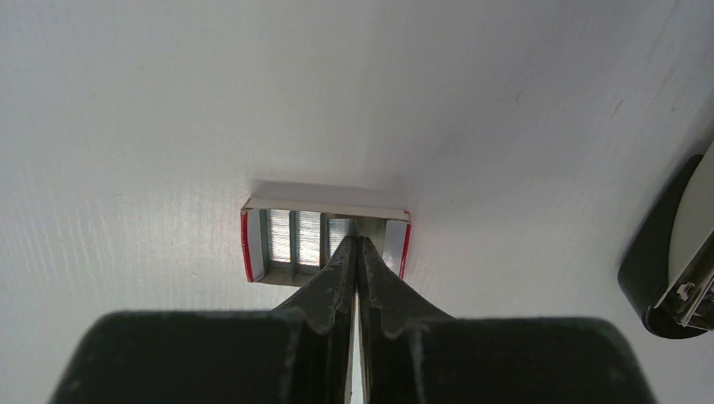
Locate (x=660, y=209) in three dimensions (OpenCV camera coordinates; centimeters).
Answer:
(11.5, 0.3, 13.7)

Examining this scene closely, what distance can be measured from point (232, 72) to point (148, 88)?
0.03 m

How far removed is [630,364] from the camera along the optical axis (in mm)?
31

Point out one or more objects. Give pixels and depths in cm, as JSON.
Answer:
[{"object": "small open red-and-white box", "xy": [253, 244], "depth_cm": 15.5}]

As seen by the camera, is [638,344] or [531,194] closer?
[531,194]

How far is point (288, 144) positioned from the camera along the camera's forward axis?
0.14 meters

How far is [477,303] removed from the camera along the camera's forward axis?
168 millimetres

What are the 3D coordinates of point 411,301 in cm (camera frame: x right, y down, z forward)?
(1.2, 2.3, 8.2)

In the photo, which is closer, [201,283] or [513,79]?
[513,79]

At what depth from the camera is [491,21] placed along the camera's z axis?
0.386ft

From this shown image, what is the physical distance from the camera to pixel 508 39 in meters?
0.12

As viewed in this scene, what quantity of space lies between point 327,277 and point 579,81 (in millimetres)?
108

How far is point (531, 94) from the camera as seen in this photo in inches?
4.99

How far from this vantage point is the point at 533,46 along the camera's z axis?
0.12 metres

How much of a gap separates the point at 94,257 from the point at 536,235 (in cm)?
20.3

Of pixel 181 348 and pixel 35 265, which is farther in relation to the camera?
pixel 35 265

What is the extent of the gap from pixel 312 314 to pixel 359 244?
0.06 metres

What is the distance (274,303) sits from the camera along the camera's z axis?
0.582 feet
